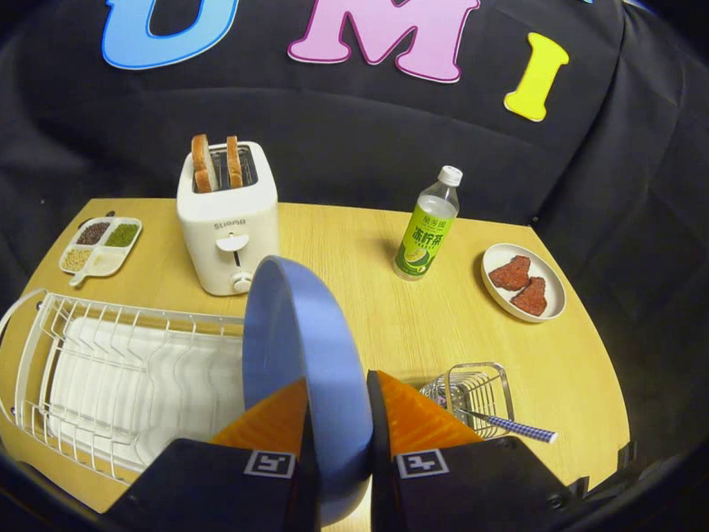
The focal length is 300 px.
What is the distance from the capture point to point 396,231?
1.848 ft

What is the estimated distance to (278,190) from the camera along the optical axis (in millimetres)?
615

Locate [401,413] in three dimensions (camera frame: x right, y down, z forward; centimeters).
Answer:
(1.8, 6.4, 9.8)

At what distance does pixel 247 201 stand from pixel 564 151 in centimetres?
88.6

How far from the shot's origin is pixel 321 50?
38.2cm

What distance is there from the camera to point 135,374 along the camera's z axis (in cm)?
26.2

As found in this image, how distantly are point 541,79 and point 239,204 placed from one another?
2.434ft

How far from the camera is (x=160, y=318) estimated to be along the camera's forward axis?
32.8cm

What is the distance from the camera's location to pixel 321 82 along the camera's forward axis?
44.0cm

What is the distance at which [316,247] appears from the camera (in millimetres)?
495

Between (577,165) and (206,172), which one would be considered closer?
(206,172)

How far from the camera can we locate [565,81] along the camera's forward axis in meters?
0.46

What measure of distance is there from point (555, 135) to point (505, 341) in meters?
0.67

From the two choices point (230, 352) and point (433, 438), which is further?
point (230, 352)

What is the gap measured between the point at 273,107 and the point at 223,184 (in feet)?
0.83

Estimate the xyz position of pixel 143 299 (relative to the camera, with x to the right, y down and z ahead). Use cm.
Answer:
(-30.7, 5.8, 35.0)

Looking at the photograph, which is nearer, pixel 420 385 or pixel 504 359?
pixel 420 385

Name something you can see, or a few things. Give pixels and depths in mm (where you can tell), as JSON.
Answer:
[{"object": "plate", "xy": [297, 346]}, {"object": "spoon", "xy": [515, 427]}, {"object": "wooden table", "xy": [388, 318], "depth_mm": 412}, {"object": "wire basket", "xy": [474, 391]}]
